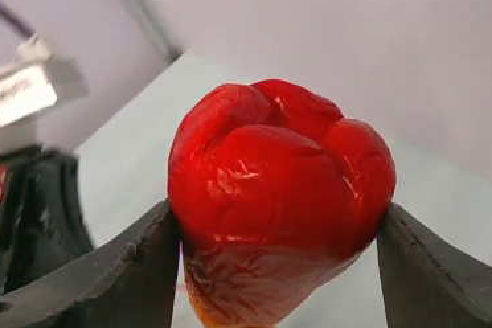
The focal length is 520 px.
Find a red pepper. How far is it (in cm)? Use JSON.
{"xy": [279, 176], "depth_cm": 11.4}
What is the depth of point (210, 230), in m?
0.116
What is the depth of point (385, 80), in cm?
54.3
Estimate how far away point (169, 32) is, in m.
0.910
